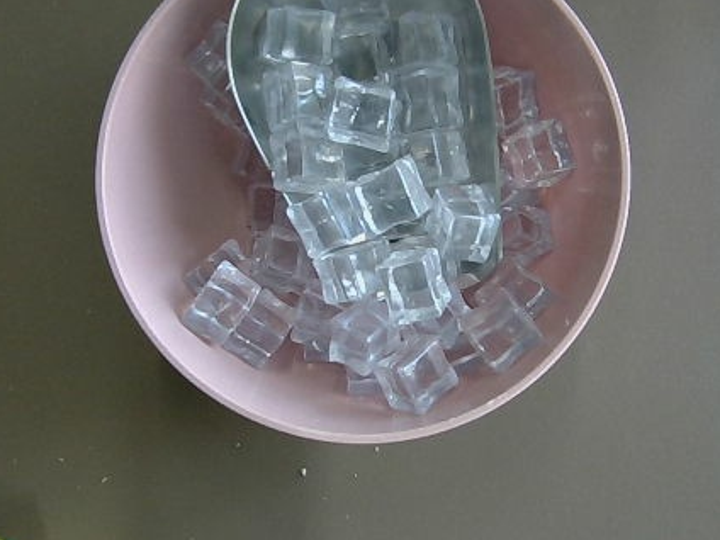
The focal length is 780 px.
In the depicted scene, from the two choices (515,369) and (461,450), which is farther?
(461,450)

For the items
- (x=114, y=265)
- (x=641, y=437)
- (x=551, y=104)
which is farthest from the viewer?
(x=641, y=437)

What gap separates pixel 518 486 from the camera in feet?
1.24

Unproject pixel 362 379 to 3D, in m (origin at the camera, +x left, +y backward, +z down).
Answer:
(-0.001, -0.330, 0.046)

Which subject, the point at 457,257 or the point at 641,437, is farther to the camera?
the point at 641,437

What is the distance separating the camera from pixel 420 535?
1.249 ft

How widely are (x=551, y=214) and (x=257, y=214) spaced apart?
0.14 metres

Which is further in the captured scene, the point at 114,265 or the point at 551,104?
the point at 551,104

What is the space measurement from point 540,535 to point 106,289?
0.25 metres

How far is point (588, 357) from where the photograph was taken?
380 mm

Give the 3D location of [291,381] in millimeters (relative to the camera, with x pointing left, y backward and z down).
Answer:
(29, -335, 47)

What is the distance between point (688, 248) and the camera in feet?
1.25

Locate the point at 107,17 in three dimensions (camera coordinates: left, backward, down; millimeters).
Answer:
(127, -403, -127)

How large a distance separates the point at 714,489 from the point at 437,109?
0.23 metres

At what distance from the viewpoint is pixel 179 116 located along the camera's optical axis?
33.6cm

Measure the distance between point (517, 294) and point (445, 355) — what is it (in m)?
0.04

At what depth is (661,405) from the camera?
0.38m

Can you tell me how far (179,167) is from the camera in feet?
1.12

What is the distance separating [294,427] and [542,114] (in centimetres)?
17.1

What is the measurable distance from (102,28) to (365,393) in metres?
0.23

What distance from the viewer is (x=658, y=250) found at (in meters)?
0.38

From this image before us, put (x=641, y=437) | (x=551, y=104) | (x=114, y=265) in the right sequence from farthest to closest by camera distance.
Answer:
(x=641, y=437)
(x=551, y=104)
(x=114, y=265)

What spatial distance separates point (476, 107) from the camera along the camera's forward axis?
300mm
